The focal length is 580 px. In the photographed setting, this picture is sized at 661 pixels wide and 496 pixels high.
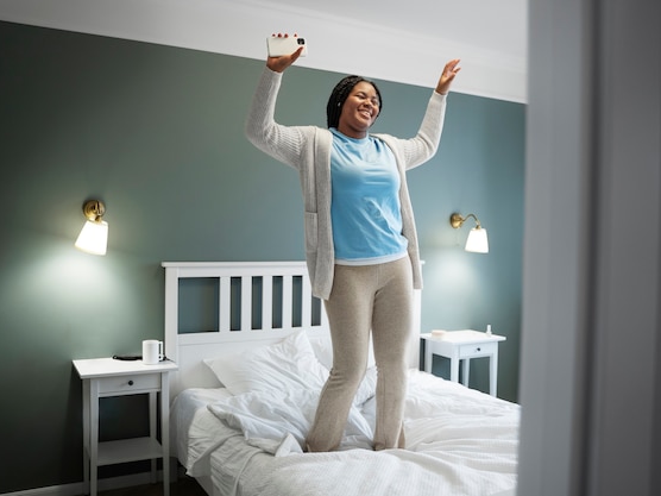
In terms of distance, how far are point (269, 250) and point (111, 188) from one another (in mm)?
877

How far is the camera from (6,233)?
2.62 meters

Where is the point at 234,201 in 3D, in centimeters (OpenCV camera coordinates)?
(-51, -25, 311)

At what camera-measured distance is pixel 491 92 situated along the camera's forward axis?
4.01 meters

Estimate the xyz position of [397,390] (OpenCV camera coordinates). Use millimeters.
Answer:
(225, 478, 1962)

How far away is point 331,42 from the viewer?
11.0 ft

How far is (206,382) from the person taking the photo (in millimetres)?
2960

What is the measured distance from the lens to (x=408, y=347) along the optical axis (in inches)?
78.5

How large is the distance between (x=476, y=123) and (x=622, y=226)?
364cm

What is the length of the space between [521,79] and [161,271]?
286cm

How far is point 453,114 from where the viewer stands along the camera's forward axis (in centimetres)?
384

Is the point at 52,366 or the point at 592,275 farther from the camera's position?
the point at 52,366

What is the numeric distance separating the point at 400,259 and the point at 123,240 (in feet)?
4.96

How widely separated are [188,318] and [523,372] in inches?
104

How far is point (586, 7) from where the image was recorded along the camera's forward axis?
467 mm

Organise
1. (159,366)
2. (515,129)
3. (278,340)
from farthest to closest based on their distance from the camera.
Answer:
(515,129), (278,340), (159,366)

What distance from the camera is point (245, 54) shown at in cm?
311

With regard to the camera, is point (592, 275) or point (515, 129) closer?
point (592, 275)

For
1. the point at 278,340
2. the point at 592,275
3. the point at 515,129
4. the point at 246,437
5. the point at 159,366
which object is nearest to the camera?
the point at 592,275

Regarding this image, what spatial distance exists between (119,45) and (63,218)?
0.88m

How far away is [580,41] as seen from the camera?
469 mm

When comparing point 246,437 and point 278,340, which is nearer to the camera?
point 246,437

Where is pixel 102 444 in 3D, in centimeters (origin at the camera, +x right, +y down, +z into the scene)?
(-107, 92, 274)
